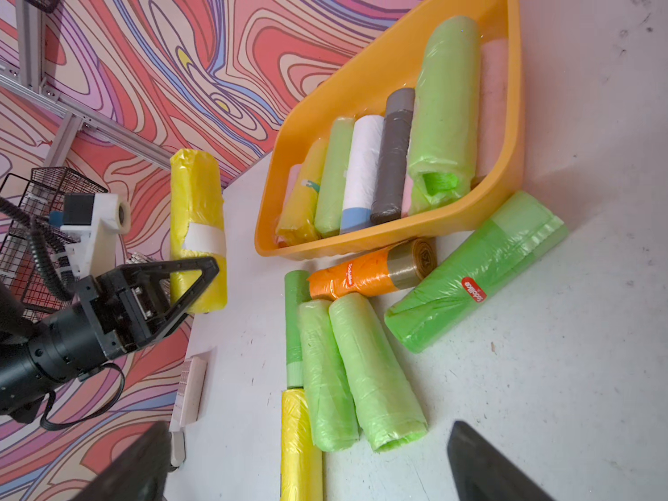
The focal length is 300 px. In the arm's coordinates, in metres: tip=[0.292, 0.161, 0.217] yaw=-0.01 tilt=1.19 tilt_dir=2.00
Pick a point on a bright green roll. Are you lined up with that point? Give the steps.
Bright green roll: pixel (444, 107)
Where the gripper would land if lowered straight down: (521, 452)
Error right in the image ≈ 0.045 m (measured parallel to the ground, though from here the point appears left of the landing spot)
Error up in the image ≈ 0.222 m
Image right, in the arm's axes = (cos(yaw), sin(yaw)) = (cos(-0.01), sin(-0.01)) = (1.000, -0.010)
Image up, in the arm's axes = (-sin(yaw), cos(yaw)) = (0.010, 1.000)
Move = error right × image right + error up × image up = 0.045 × (1.000, -0.010) + 0.222 × (0.010, 1.000) = (0.047, 0.222) m
Target = tip + move = (0.292, 0.161) + (0.047, 0.222) = (0.339, 0.383) m
Length of the move = √(0.047² + 0.222²) = 0.227 m
Lined up (within 0.02 m)? 0.227 ≥ 0.02, so no
